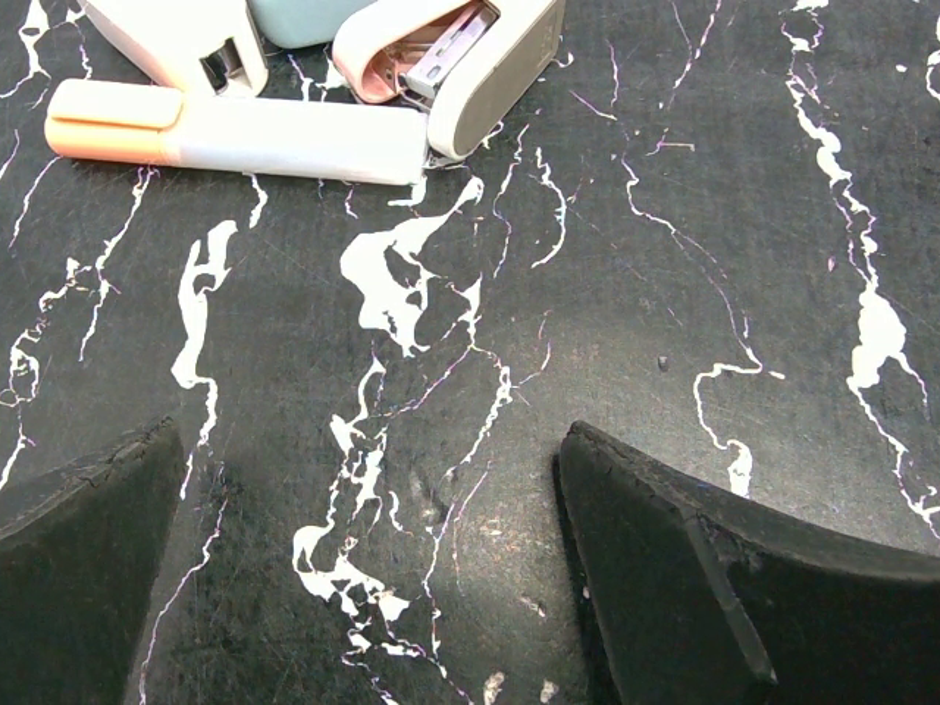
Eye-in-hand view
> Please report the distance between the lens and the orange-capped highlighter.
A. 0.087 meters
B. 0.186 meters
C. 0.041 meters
B. 0.186 meters
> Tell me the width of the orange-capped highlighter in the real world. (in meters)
0.021 meters.
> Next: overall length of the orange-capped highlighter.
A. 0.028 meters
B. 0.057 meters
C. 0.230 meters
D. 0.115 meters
D. 0.115 meters
